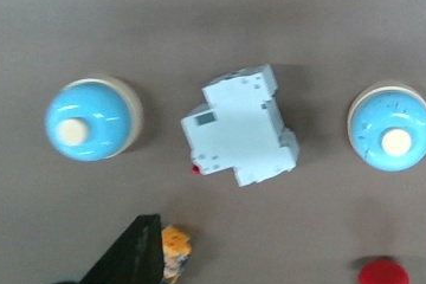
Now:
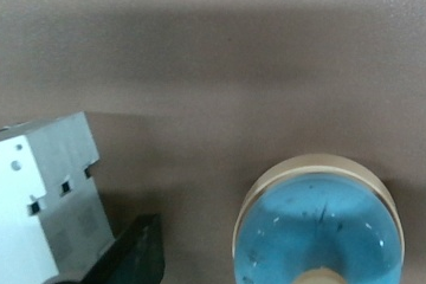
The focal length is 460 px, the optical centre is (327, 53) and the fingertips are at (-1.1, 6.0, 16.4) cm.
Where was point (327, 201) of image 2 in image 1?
[397, 101]
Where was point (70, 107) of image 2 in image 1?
[261, 60]
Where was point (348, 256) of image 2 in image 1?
[408, 125]
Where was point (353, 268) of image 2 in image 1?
[411, 130]
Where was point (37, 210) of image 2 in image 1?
[265, 107]
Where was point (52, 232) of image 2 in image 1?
[271, 118]
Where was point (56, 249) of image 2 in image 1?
[273, 126]
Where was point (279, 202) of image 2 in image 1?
[375, 102]
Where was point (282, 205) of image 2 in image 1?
[376, 103]
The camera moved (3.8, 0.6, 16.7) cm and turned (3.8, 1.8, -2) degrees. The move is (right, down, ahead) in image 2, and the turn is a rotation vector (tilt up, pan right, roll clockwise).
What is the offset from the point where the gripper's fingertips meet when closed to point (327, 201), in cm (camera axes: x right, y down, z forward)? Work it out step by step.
Same point in image 1: (397, 101)
Lens distortion: small
Corrected for the turn = (397, 101) rotated by (-3.8, -1.8, 2) degrees = (381, 134)
Parallax in y = 134 - 201 = -67 px
Pixels from centre = 134 - 53 = 81 px
Depth = (focal length * move down - pixels from centre * move ahead) / parallax = (460 * 0.6 - 81 * 16.7) / (-67) = (276 - 1352.7) / (-67) = -1076.7 / (-67) = 16.1 cm
Right of the camera = (x - centre x) * depth / focal length = (327 - 327) * 16.1 / 460 = 0.0 cm
Down from the camera = (y - centre y) * depth / focal length = (201 - 53) * 16.1 / 460 = 5.2 cm
From the fingertips = (right, down, depth) - fingertips = (0.0, 5.2, 16.1) - (-1.1, 6.0, 16.4) = (1.1, -0.8, -0.3) cm
Between the fingers? yes
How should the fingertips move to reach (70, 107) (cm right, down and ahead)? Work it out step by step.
Same point in image 1: (261, 60)
Lens distortion: small
Corrected for the turn = (261, 60) rotated by (-3.8, -1.8, 2) degrees = (245, 88)
Parallax in x = 245 - 70 = 175 px
Pixels from centre = 245 - 327 = -82 px
Depth = (focal length * move right - pixels from centre * move ahead) / parallax = (460 * 3.8 - (-82) * 16.7) / 175 = (1748 - (-1369.4)) / 175 = 3117.4 / 175 = 17.8 cm
Right of the camera = (x - centre x) * depth / focal length = (70 - 327) * 17.8 / 460 = -9.9 cm
Down from the camera = (y - centre y) * depth / focal length = (107 - 53) * 17.8 / 460 = 2.1 cm
From the fingertips = (right, down, depth) - fingertips = (-9.9, 2.1, 17.8) - (-1.1, 6.0, 16.4) = (-8.8, -3.9, 1.4) cm
Between the fingers? no
